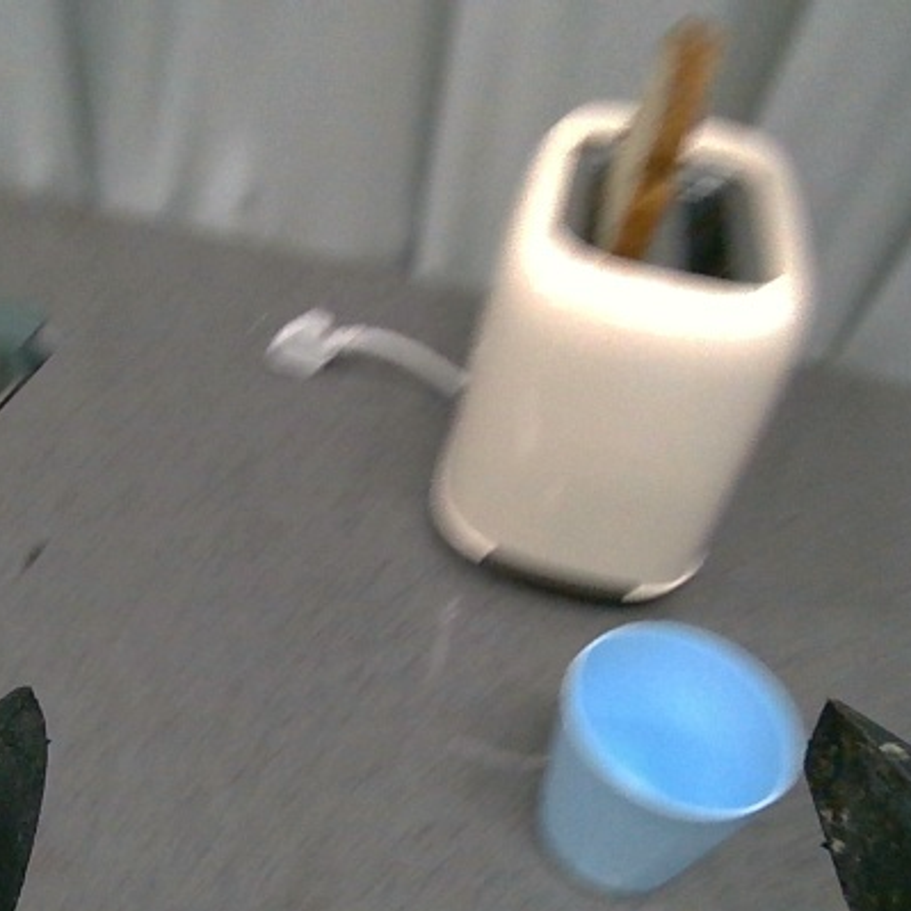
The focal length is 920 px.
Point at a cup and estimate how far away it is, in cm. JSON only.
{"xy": [681, 736], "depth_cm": 36.3}
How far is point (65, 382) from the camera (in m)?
0.566
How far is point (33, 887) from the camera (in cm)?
33.4
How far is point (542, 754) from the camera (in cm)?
39.0
